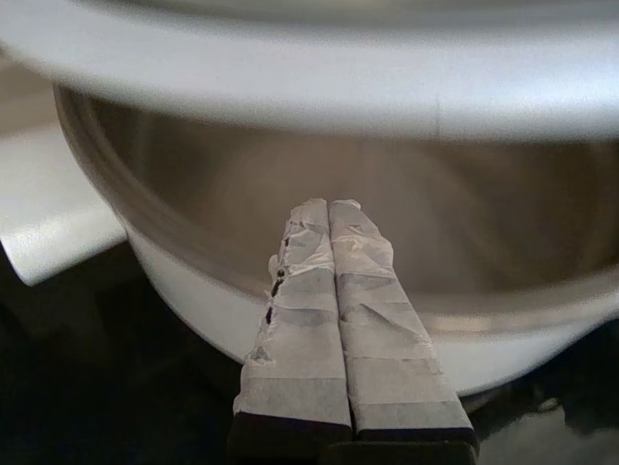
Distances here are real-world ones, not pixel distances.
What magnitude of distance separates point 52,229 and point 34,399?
0.332 feet

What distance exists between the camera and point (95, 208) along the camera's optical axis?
18.6 cm

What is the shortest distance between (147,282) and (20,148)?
10.0cm

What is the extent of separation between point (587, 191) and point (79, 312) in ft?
0.955

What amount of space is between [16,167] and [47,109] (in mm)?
189

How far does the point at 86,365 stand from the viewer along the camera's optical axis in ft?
0.769

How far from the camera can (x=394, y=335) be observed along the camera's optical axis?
88mm

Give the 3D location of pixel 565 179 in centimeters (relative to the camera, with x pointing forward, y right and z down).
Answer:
(27.1, 14.8, -3.0)

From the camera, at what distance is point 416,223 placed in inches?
10.79

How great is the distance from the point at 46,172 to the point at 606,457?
0.295 m

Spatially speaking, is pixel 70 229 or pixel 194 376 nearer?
pixel 70 229

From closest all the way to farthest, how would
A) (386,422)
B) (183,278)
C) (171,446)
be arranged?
(386,422), (183,278), (171,446)

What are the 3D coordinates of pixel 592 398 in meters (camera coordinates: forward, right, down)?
(0.245, 0.149, 0.088)

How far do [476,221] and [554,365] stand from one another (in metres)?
0.089

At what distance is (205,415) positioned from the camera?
0.225m

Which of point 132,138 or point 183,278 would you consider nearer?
point 183,278

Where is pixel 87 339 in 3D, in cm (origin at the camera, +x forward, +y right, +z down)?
(24.2, -12.1, 5.8)

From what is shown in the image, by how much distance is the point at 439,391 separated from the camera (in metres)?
0.077

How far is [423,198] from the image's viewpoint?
285mm

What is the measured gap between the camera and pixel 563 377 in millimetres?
251

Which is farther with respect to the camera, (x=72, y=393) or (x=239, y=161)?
(x=239, y=161)

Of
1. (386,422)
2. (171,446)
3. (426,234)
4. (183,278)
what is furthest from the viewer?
(426,234)

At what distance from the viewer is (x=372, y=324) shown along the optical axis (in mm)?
90
